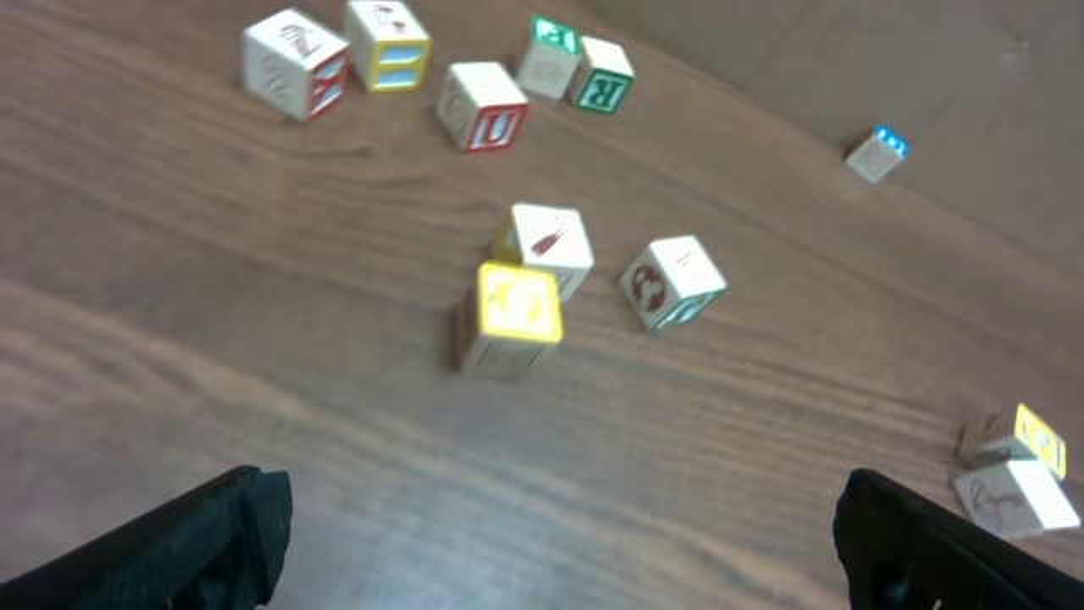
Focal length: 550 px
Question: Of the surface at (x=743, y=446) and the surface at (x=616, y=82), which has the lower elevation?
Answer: the surface at (x=743, y=446)

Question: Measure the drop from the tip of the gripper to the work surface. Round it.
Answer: 9 centimetres

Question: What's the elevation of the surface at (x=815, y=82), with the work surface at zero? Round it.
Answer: 3 centimetres

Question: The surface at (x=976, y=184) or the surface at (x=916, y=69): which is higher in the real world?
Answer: the surface at (x=916, y=69)

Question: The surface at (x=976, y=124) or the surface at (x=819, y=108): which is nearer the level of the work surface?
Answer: the surface at (x=819, y=108)

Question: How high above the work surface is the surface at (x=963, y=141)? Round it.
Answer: 5 centimetres

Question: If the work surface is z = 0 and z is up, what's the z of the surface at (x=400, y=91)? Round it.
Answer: 0 centimetres

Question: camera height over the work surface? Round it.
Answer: 18 centimetres

